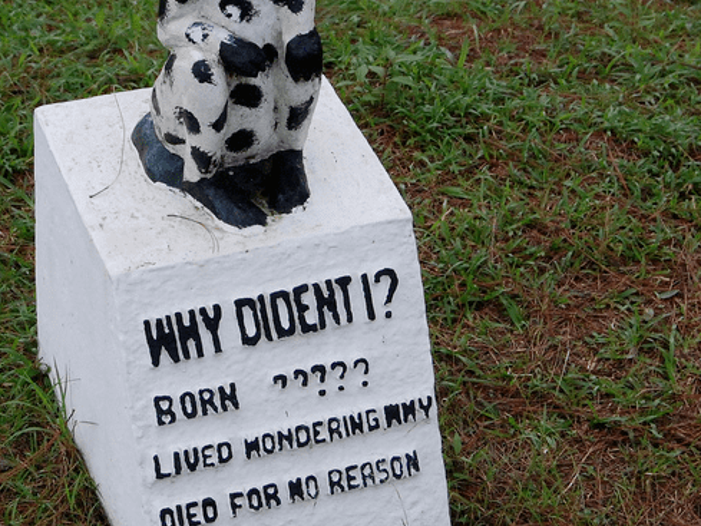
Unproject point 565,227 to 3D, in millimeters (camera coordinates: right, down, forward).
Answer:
(620, -104, 4258)

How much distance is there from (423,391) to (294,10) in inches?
34.0

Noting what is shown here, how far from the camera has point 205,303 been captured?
9.64 ft

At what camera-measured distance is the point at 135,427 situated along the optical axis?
2951 mm

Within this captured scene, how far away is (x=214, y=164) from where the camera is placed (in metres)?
2.97

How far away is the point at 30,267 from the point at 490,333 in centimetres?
128

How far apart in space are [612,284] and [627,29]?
1302 millimetres

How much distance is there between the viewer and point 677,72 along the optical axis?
15.8 feet

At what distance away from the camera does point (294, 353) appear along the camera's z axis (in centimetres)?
303

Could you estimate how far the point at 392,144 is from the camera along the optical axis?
4.54 meters

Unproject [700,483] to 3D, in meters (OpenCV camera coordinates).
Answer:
(0.83, 0.52, 3.54)

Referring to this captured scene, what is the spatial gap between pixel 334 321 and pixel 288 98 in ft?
1.55

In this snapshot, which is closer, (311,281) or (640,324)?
(311,281)

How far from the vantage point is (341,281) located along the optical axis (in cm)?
302

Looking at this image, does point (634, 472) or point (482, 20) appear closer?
point (634, 472)

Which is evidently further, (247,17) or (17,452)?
(17,452)

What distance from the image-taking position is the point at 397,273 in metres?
3.05

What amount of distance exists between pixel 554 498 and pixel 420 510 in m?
0.40

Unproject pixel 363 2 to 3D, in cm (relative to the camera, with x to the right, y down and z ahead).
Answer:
(5, -92, 512)

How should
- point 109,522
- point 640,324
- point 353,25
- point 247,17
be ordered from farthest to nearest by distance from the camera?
point 353,25, point 640,324, point 109,522, point 247,17

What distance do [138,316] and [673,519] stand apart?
1.38 m

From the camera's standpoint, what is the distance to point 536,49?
4986 millimetres

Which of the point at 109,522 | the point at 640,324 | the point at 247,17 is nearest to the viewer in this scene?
the point at 247,17
